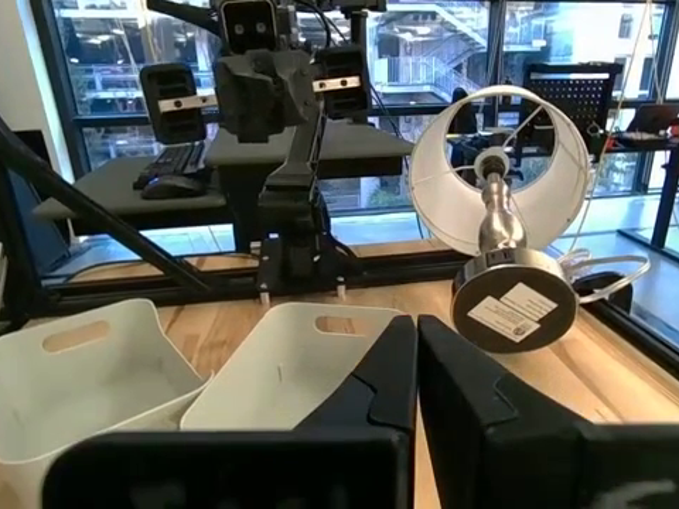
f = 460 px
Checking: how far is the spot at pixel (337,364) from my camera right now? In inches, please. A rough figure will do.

That's 19 inches.

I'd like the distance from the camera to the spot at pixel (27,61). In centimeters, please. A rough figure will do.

Close to 299 centimeters.

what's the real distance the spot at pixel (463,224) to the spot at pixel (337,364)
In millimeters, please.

It comes to 350 millimeters.

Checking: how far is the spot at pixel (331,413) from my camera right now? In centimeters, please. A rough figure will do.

That's 6 centimeters.

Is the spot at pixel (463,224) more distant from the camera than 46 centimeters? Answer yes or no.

yes

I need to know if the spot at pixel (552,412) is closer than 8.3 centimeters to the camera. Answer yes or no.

yes

